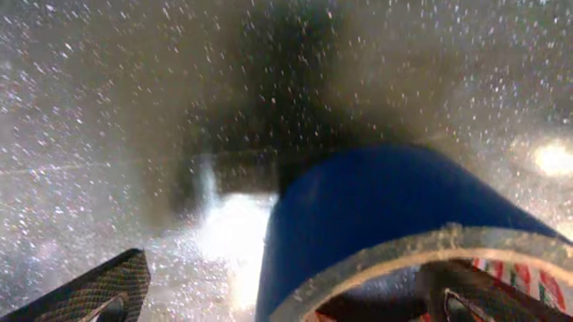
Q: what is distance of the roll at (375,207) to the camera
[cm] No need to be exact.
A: 7 cm
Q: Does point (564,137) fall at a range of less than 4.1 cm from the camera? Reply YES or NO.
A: NO
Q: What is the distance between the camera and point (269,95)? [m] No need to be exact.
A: 0.10 m
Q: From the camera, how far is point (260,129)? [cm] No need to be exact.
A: 10 cm
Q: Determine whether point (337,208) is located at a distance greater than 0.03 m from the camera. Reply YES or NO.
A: YES
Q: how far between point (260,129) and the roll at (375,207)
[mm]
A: 50 mm
